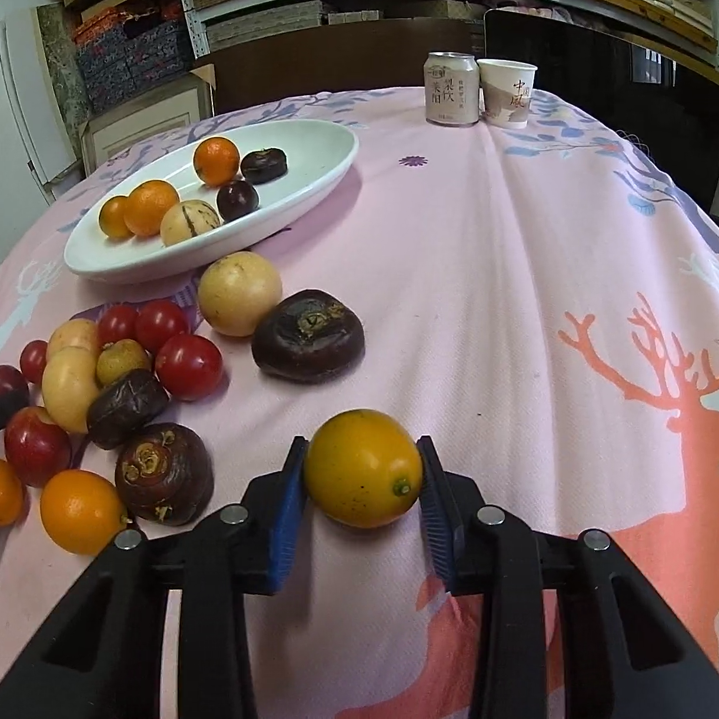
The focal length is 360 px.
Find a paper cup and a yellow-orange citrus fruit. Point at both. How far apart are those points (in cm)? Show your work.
Paper cup: pixel (507, 93), depth ≈ 30.7 cm
Yellow-orange citrus fruit: pixel (362, 460), depth ≈ 9.7 cm
Offset in the image plane ≈ 36.6 cm
Depth offset = 30.7 − 9.7 = 21.0 cm
Total distance = √(offset in the image plane² + depth offset²) = √(36.6² + 21.0²) = 42.2 cm
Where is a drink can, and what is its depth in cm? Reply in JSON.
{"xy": [451, 90], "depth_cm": 31.4}
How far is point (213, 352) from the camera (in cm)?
14.4
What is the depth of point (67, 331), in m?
0.156
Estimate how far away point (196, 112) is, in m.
0.912
